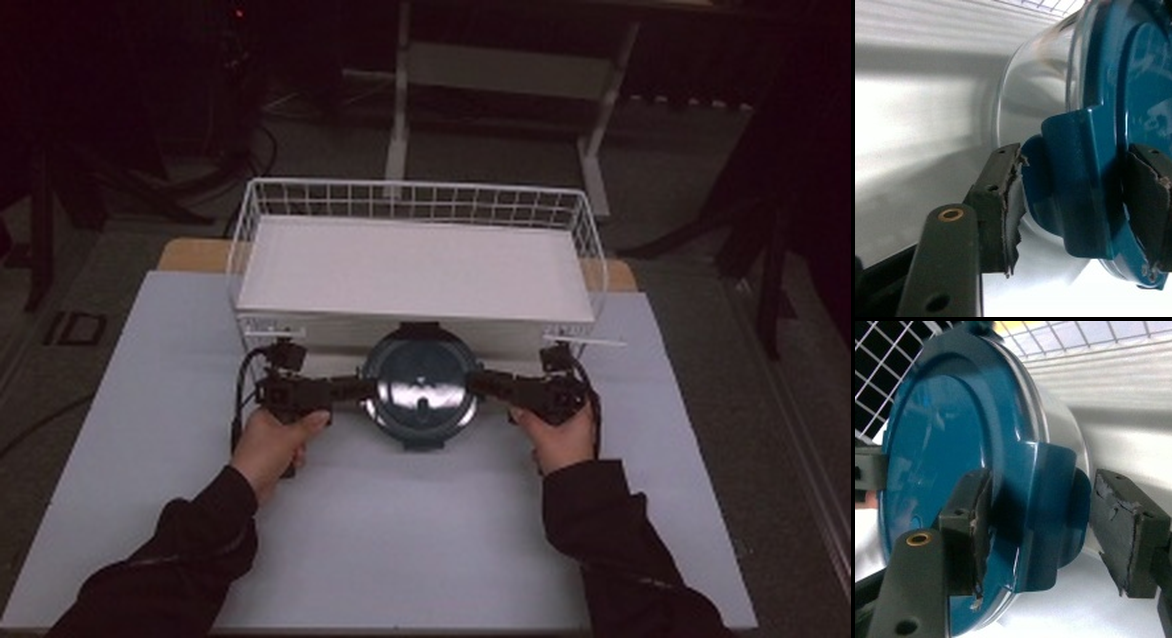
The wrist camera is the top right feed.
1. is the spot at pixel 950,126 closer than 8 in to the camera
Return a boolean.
true
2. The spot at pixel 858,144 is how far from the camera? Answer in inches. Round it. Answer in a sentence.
In camera coordinates, the spot at pixel 858,144 has a depth of 5 in.
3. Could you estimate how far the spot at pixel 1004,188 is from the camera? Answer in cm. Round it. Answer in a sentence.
The z-distance from the camera to the spot at pixel 1004,188 is 8 cm.
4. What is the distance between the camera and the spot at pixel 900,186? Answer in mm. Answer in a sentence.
In camera coordinates, the spot at pixel 900,186 has a depth of 122 mm.
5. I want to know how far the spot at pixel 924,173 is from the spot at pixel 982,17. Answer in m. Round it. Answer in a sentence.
The straight-line distance between the spot at pixel 924,173 and the spot at pixel 982,17 is 0.14 m.
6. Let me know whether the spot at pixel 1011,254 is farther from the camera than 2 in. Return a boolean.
true
